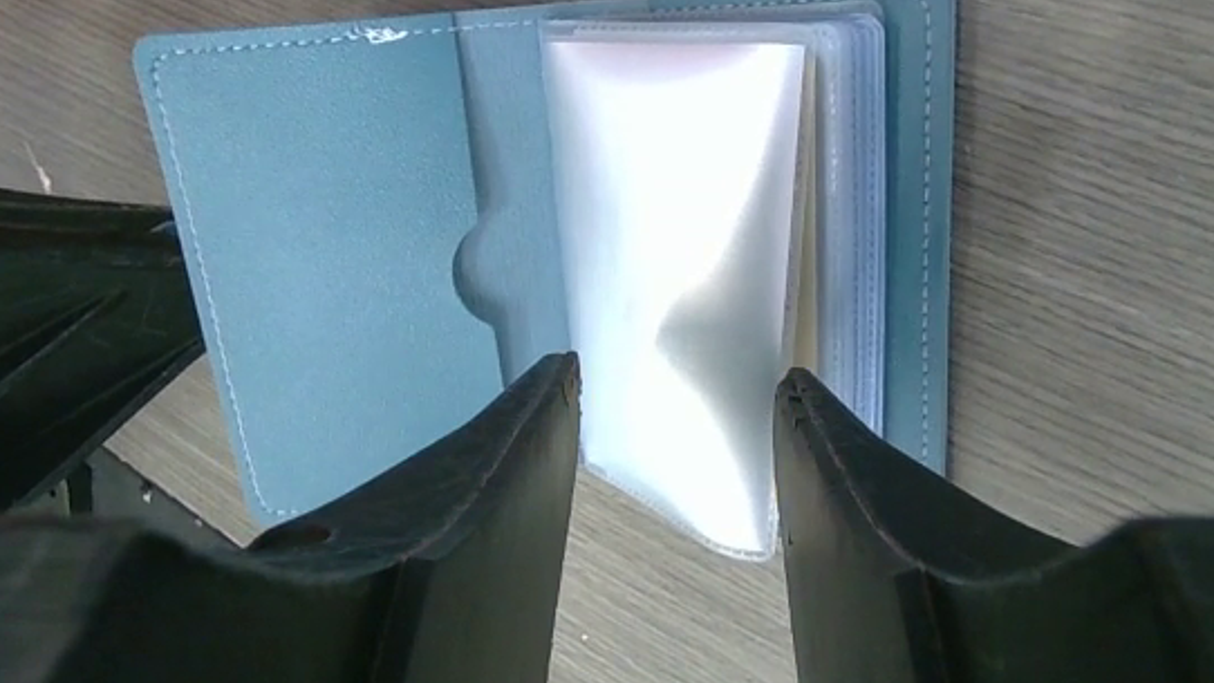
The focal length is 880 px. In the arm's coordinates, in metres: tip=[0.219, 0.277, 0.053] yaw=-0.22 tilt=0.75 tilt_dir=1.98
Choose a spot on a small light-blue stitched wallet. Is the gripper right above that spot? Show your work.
Small light-blue stitched wallet: at (359, 166)
Going straight down, the gripper lands at: (704, 360)
Error right in the image ≈ -0.070 m
Error up in the image ≈ 0.030 m
Image right, in the arm's axes = (cos(yaw), sin(yaw)) = (cos(-0.22), sin(-0.22)) = (0.976, -0.218)
Image up, in the arm's axes = (-sin(yaw), cos(yaw)) = (0.218, 0.976)
Move = error right × image right + error up × image up = -0.070 × (0.976, -0.218) + 0.030 × (0.218, 0.976) = (-0.062, 0.045) m
Goal = tip + move = (0.219, 0.277) + (-0.062, 0.045) = (0.157, 0.322) m
Length of the move = √((-0.062)² + 0.045²) = 0.077 m
Lined up (within 0.02 m)? 0.077 ≥ 0.02, so no
